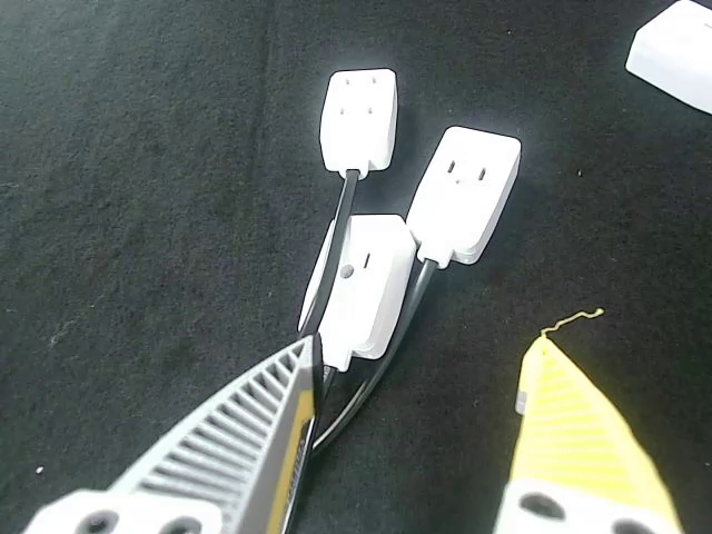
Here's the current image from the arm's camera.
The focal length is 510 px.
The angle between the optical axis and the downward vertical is 28 deg.
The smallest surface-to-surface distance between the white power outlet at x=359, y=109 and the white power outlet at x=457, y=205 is 1.8 centimetres.
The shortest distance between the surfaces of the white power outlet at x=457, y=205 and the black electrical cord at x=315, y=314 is 2.0 centimetres.
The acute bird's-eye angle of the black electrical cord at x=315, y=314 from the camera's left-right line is 80 deg.
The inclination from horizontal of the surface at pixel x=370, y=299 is 4 deg.
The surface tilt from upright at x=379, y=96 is 84 deg.
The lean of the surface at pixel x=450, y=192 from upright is 87 deg.
